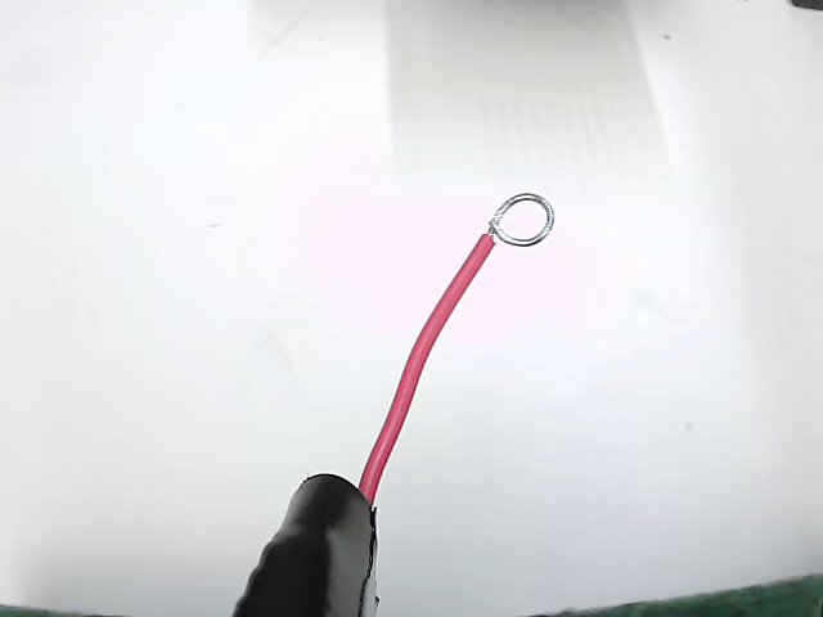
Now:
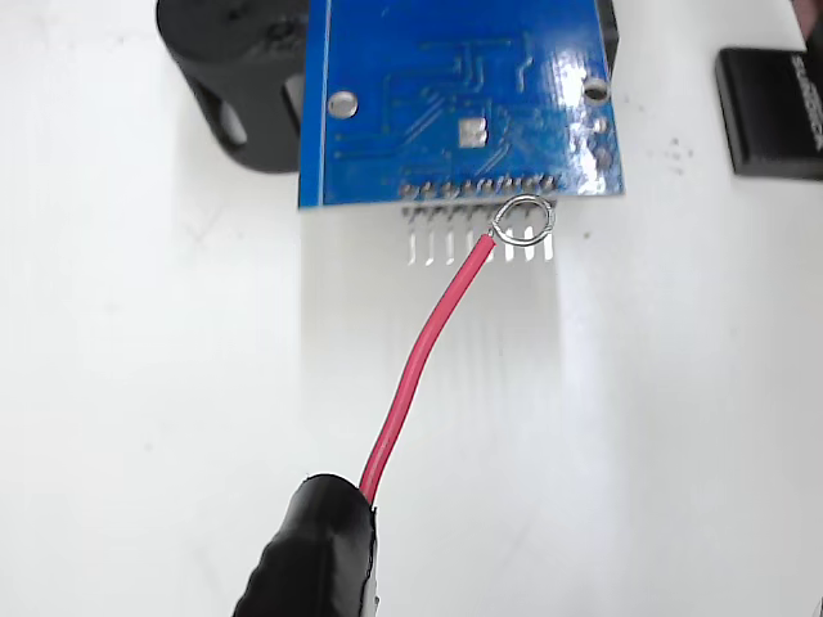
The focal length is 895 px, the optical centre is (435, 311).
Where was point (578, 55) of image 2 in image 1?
out of view
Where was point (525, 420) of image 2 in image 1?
[627, 186]
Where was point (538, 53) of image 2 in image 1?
out of view
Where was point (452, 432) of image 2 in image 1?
[553, 196]
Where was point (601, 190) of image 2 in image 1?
out of view
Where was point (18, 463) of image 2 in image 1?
[52, 261]
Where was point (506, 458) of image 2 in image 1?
[611, 220]
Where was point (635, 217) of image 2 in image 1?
[705, 29]
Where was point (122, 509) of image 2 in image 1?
[176, 294]
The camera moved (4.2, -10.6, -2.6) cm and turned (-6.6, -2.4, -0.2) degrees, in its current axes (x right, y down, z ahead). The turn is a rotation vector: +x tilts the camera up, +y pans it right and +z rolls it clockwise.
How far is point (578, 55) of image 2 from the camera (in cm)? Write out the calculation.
Match in image 1: out of view, so can't triangulate
Depth by eye: about 24.6 cm
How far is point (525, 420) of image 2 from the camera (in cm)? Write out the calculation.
Match in image 1: (627, 186)
Lens distortion: small
With the camera's turn undone = (627, 186) rotated by (6.6, 2.4, 0.2) degrees = (672, 78)
Parallax in y = 78 - 420 = -342 px
Pixels from centre = 78 - 311 = -233 px
Depth = (focal length * move down - pixels from centre * move ahead) / parallax = (895 * (-10.6) - (-233) * (-2.6)) / (-342) = (-9487 - 605.8) / (-342) = -10092.8 / (-342) = 29.5 cm
